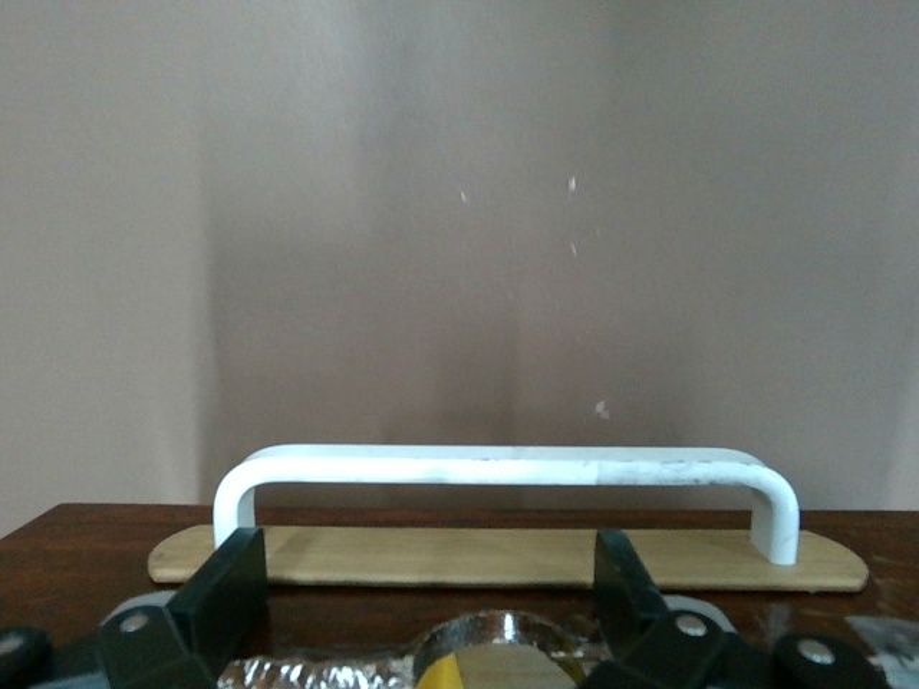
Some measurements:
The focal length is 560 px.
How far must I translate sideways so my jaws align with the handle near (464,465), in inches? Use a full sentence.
Measured left/right from the fingertips, the handle near (464,465) sits 0.4 in right.
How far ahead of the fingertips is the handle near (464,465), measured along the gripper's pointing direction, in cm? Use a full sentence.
Looking down the gripper's axis, the fingertips are behind the handle near (464,465) by 1.3 cm.
